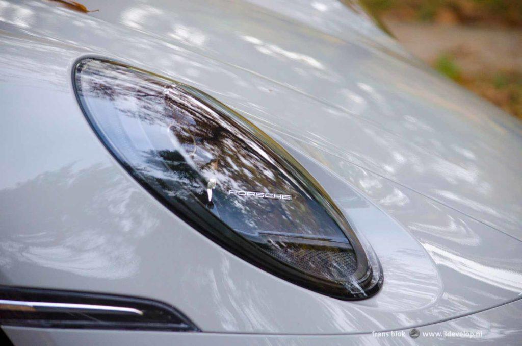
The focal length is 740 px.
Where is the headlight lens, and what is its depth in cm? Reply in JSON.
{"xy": [224, 177], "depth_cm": 87.5}
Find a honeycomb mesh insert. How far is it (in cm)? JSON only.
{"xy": [318, 260], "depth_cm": 87.1}
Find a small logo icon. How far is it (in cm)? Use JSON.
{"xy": [261, 195], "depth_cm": 88.1}
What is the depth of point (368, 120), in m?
1.047
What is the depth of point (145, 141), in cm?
86.5
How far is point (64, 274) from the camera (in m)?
0.810
